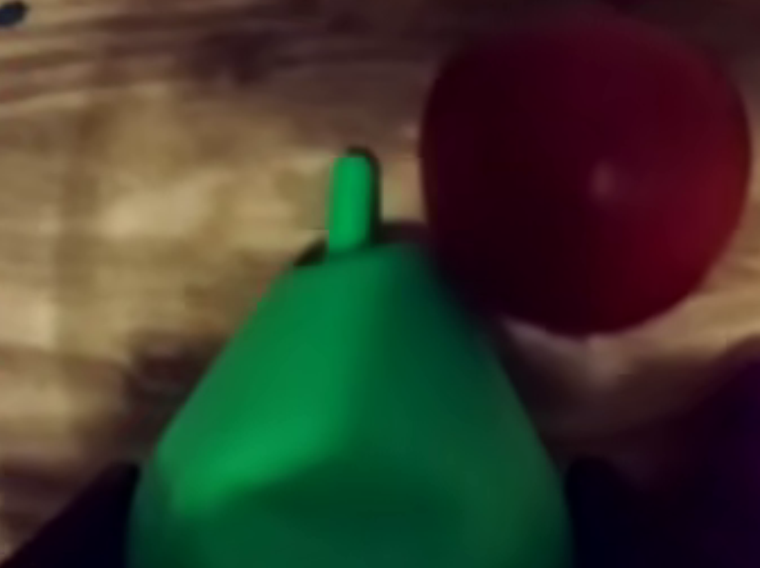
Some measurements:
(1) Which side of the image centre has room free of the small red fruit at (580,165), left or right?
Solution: left
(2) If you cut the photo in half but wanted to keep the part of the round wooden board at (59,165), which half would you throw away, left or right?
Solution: right
